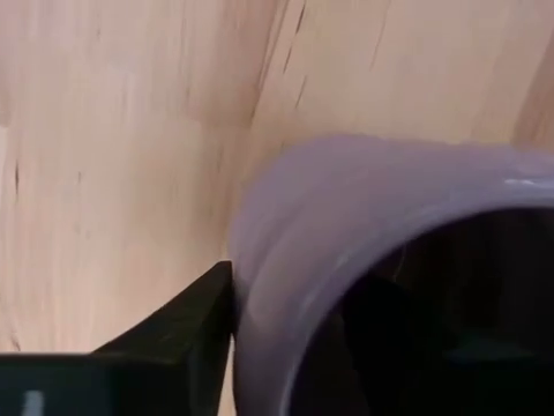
> Which sits closer to the camera, pixel <196, 351> or pixel <124, 75>, in this frame? Reply in plain English.
Pixel <196, 351> is in front.
> How far do you reckon pixel <196, 351> is from pixel <353, 51>? Give it in inches. A rough figure will do. Reply in plain English.
That's roughly 5 in.
> what's the real distance pixel <96, 187> to pixel <350, 101>
Give it in inches. A rough figure will do. Reply in plain English.
Straight line: 4 in.
